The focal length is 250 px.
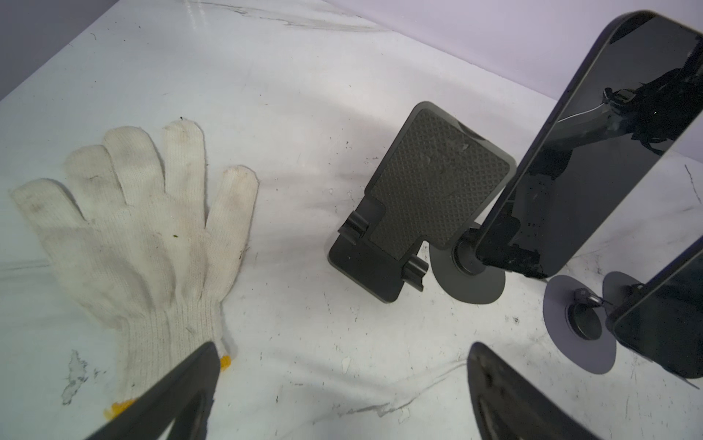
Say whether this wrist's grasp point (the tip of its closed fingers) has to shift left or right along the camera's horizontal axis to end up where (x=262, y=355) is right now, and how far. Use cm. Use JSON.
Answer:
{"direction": "left", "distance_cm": 6.2}

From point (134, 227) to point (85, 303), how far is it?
5.5 cm

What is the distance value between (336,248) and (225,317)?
9.9 cm

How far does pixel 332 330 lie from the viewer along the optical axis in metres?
0.198

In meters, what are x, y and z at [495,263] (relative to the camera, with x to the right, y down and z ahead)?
(0.110, 0.032, 0.183)

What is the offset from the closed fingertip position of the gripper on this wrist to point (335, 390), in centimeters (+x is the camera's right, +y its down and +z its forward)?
(-0.8, 7.0, 8.7)

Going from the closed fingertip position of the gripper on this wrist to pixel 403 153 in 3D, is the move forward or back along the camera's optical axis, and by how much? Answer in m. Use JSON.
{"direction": "forward", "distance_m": 0.059}

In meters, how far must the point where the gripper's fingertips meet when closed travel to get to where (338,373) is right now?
0.111

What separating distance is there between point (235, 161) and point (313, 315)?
0.151 meters

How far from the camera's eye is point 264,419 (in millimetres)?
168

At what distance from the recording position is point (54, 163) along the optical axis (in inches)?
7.94

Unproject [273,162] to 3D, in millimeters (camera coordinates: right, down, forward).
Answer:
(-72, -50, 244)

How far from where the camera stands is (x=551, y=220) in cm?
16.7

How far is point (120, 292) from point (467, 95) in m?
0.426

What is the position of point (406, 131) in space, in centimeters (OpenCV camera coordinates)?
(3.6, -4.8, 15.0)

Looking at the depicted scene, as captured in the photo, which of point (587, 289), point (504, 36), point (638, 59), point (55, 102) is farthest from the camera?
point (504, 36)

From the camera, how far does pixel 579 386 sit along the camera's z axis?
8.80 inches

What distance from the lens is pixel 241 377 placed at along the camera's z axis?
6.84 inches

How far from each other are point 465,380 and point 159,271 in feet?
0.832

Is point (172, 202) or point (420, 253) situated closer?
point (172, 202)

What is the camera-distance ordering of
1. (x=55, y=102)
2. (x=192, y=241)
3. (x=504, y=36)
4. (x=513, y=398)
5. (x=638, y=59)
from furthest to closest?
(x=504, y=36)
(x=55, y=102)
(x=192, y=241)
(x=638, y=59)
(x=513, y=398)

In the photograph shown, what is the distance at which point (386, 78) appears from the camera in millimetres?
327

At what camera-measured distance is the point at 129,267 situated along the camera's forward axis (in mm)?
179

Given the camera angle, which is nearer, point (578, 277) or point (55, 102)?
point (55, 102)

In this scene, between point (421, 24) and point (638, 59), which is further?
point (421, 24)

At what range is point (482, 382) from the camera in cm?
8.7

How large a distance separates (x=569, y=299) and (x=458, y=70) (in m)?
0.311
